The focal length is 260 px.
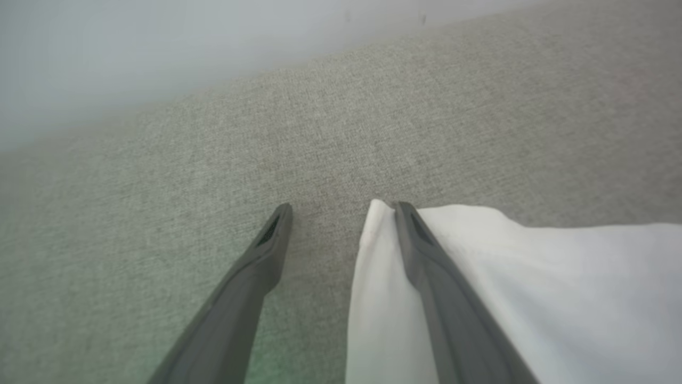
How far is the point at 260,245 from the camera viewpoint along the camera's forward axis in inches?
3.47

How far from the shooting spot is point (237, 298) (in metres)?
0.07

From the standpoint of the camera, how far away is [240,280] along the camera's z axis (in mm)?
77

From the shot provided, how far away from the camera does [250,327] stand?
0.07 metres

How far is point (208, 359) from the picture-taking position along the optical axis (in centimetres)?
5.8
